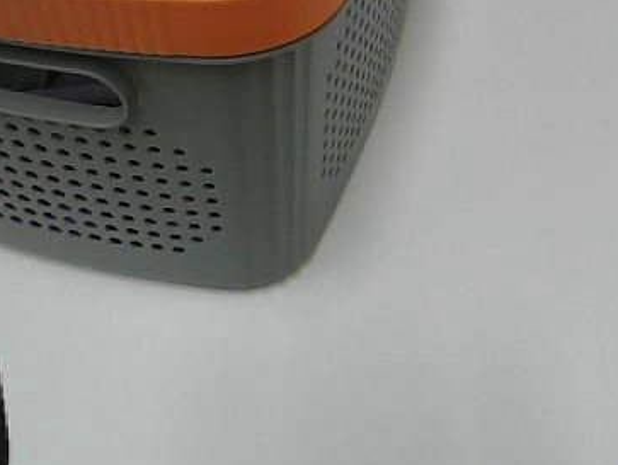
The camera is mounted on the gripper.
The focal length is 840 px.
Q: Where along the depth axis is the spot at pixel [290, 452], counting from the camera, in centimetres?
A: 38.0 centimetres
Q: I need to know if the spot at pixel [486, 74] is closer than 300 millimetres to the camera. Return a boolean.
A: False
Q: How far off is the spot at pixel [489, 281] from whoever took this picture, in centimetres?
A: 43.3 centimetres
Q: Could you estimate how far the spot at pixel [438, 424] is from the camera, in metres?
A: 0.386 metres
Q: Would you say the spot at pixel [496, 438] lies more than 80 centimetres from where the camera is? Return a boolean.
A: False
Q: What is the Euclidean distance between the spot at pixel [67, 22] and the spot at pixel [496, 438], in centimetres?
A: 25.1 centimetres
